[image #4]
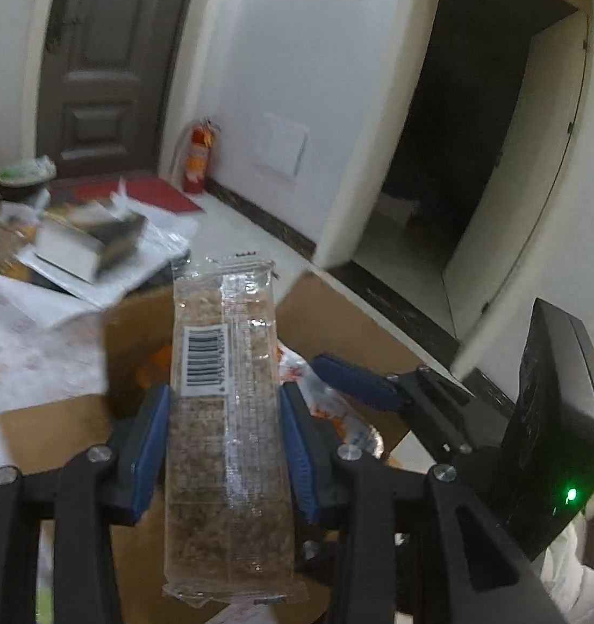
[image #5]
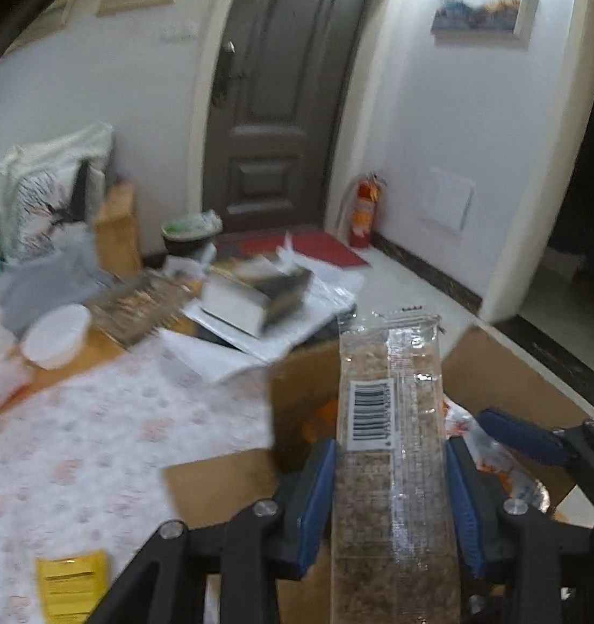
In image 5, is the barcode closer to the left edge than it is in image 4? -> no
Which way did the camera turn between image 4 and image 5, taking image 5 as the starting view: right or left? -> right
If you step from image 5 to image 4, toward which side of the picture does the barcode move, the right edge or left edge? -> left edge
